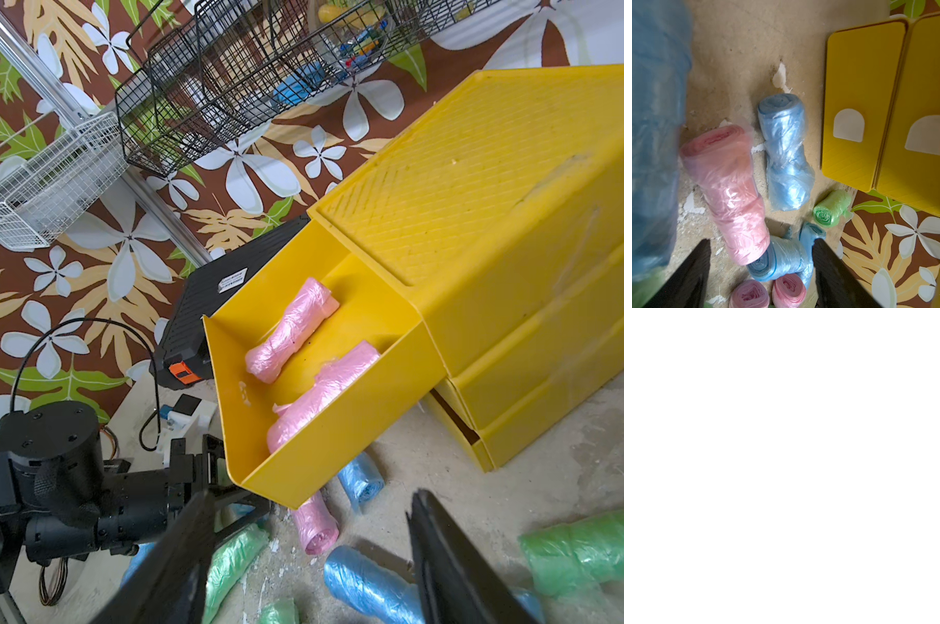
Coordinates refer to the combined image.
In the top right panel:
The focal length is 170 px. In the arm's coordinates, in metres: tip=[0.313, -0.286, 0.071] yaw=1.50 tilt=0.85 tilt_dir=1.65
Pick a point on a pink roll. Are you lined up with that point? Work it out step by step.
Pink roll: at (730, 186)
Spot straight below the gripper: (733, 224)
Error right in the image ≈ 0.000 m
Error up in the image ≈ 0.025 m
Image right, in the arm's axes = (cos(yaw), sin(yaw)) = (cos(1.50), sin(1.50)) = (0.071, 0.997)
Image up, in the arm's axes = (-sin(yaw), cos(yaw)) = (-0.997, 0.071)
Move = error right × image right + error up × image up = 0.000 × (0.071, 0.997) + 0.025 × (-0.997, 0.071) = (-0.025, 0.002) m
New position = tip + move = (0.313, -0.286) + (-0.025, 0.002) = (0.288, -0.284) m
Length of the move = √((-0.025)² + 0.002²) = 0.025 m
Lined up (within 0.02 m)? 0.025 ≥ 0.02, so no
